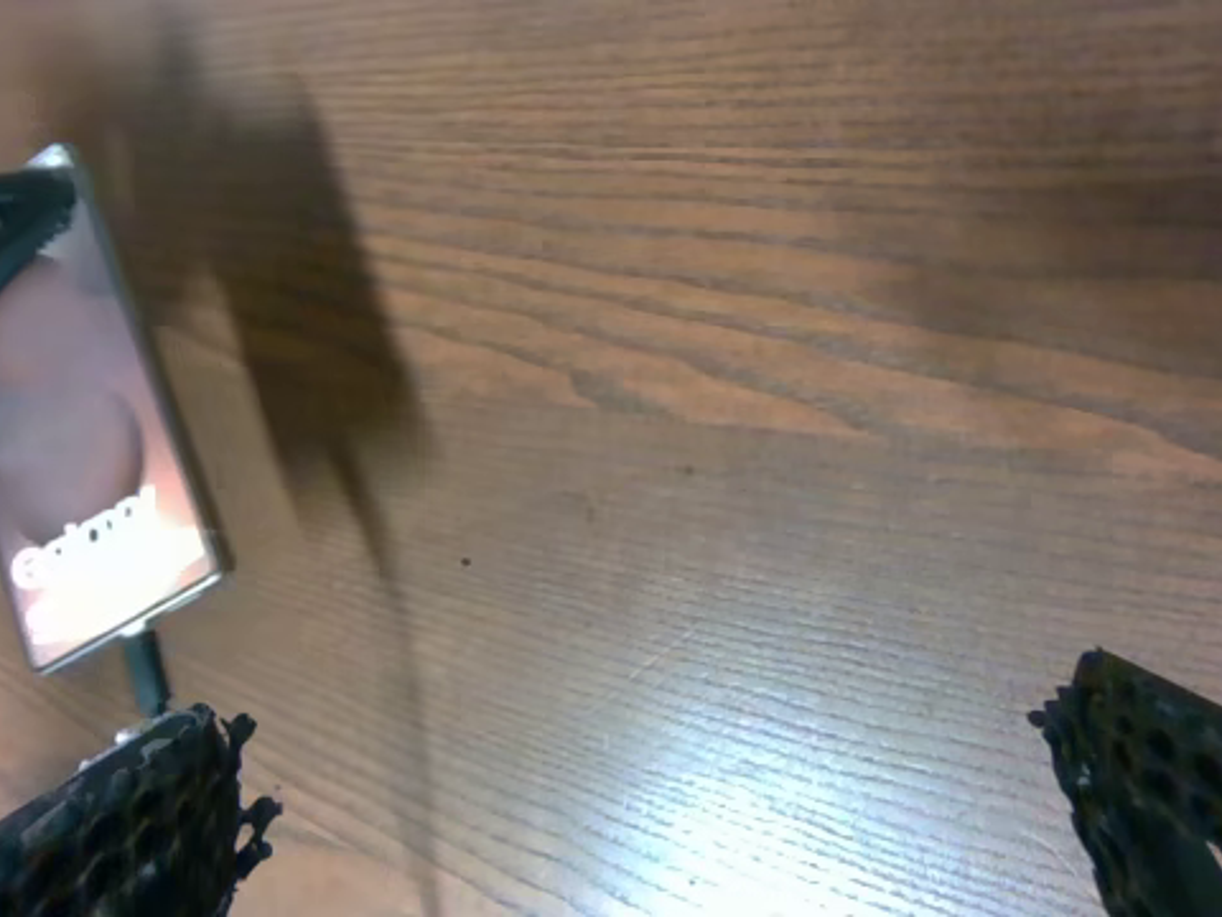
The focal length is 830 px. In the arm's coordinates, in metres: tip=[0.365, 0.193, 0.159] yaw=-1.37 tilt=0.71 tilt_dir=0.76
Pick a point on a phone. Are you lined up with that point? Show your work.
Phone: pixel (100, 520)
Going straight down, the gripper lands at: (852, 656)
Error right in the image ≈ -0.214 m
Error up in the image ≈ 0.040 m
Image right, in the arm's axes = (cos(yaw), sin(yaw)) = (cos(-1.37), sin(-1.37)) = (0.199, -0.980)
Image up, in the arm's axes = (-sin(yaw), cos(yaw)) = (0.980, 0.199)
Move = error right · image right + error up · image up = -0.214 · (0.199, -0.980) + 0.040 · (0.980, 0.199) = (-0.003, 0.218) m
New position = tip + move = (0.365, 0.193) + (-0.003, 0.218) = (0.362, 0.411) m
Length of the move = √((-0.003)² + 0.218²) = 0.218 m
Lined up (within 0.02 m)? 0.218 ≥ 0.02, so no
